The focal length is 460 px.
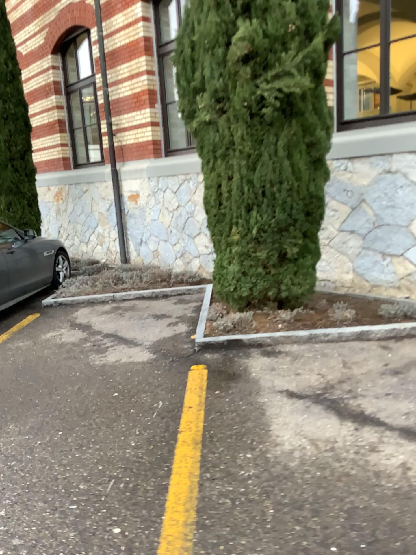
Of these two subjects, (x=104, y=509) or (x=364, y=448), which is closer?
(x=104, y=509)

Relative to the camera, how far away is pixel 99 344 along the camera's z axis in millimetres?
4387

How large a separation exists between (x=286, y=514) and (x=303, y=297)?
2.64 metres

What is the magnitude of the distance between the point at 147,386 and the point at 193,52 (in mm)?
2813

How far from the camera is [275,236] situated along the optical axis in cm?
407

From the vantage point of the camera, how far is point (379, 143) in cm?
466

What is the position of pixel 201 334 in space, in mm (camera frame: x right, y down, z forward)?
(-50, 566, 4152)

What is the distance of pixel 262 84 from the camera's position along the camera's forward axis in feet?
11.9

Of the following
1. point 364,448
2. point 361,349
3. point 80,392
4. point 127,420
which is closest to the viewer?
point 364,448

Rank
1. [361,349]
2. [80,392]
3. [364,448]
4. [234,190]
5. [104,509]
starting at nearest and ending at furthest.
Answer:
[104,509] < [364,448] < [80,392] < [361,349] < [234,190]

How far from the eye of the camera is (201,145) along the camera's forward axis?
4.09m

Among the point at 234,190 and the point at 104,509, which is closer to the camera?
the point at 104,509

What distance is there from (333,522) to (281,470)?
16.2 inches

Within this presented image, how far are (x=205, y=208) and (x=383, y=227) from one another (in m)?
1.91

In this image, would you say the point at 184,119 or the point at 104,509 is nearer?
the point at 104,509

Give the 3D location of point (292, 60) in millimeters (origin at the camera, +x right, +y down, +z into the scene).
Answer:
(664, -1637, 3559)

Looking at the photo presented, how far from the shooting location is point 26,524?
206cm

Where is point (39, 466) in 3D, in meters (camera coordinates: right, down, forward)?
(-0.92, 1.07, 2.52)

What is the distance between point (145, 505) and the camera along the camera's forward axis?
212 centimetres

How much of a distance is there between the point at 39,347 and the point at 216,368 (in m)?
1.92

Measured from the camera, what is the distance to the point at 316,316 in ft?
14.0

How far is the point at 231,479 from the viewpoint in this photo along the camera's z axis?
88.3 inches

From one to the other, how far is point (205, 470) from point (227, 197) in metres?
2.43
